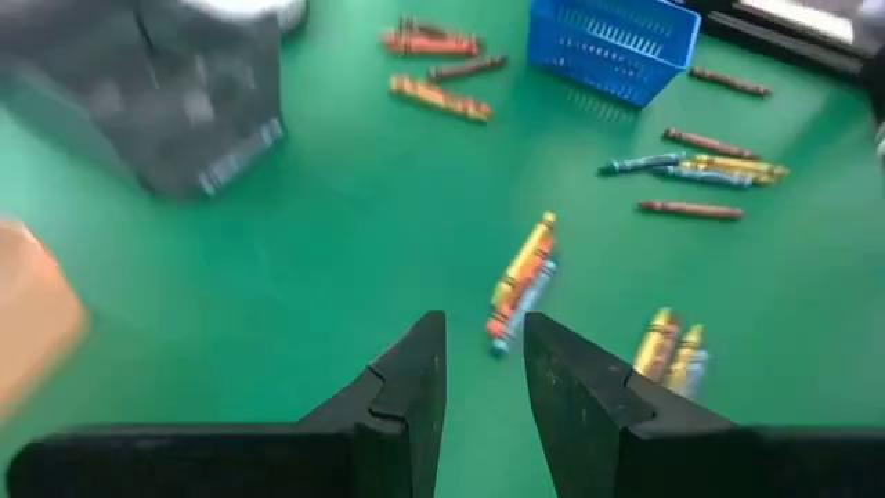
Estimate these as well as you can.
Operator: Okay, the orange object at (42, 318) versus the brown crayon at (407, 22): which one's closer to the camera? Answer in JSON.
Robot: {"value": "orange object"}
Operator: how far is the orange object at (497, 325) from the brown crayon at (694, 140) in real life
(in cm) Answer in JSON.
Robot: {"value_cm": 28.4}
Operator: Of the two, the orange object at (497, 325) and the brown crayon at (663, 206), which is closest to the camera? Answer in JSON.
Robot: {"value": "orange object"}
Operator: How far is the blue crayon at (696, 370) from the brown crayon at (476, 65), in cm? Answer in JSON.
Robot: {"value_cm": 32.0}
